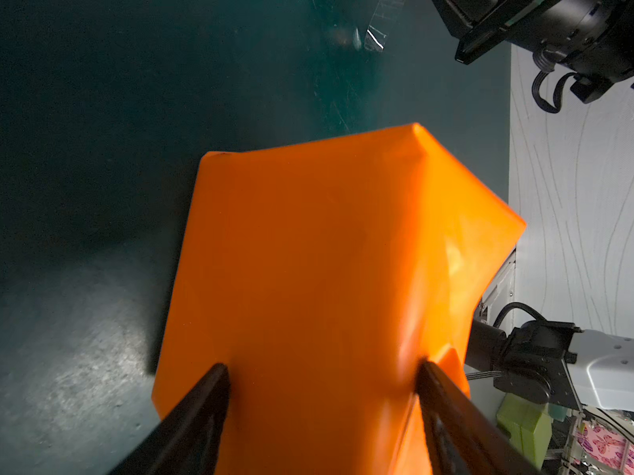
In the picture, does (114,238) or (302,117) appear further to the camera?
(302,117)

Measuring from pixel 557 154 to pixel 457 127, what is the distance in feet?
0.922

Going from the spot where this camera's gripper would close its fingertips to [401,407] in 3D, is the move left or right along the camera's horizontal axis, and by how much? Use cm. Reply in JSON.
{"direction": "right", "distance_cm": 2.1}

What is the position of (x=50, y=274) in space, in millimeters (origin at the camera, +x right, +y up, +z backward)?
(-122, -16, -125)

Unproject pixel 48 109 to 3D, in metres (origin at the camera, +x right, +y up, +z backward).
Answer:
(-0.117, 0.052, -0.117)

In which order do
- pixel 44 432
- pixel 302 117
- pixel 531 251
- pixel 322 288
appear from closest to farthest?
pixel 322 288
pixel 44 432
pixel 302 117
pixel 531 251

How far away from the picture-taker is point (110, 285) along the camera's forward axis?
0.139m

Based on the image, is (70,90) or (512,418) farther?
(512,418)

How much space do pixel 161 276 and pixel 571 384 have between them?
1.410 feet

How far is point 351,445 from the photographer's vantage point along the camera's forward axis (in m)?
0.072

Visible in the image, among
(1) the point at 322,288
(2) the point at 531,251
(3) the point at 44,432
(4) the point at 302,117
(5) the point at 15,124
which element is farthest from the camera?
(2) the point at 531,251

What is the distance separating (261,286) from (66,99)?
0.393ft

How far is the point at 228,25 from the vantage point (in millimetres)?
156

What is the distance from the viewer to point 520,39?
17.4cm

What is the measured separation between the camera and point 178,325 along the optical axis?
0.135 metres

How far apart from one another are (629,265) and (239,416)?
683 millimetres

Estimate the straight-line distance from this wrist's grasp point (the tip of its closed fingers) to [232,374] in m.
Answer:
0.034

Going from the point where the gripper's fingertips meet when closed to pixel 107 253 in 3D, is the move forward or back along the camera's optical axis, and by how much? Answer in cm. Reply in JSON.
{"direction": "forward", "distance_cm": 4.1}

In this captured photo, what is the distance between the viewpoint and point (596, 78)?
183mm

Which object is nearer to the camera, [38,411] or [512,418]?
[38,411]

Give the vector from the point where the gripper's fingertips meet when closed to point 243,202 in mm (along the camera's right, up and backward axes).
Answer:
(-34, 62, -18)

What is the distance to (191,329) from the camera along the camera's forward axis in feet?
0.407

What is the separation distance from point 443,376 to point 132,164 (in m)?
0.163

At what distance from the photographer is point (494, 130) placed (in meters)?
0.425

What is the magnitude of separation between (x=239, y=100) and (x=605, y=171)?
0.600 m

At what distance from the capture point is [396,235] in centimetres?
7.4

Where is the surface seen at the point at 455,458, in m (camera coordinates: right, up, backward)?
(0.039, -0.057, -0.074)
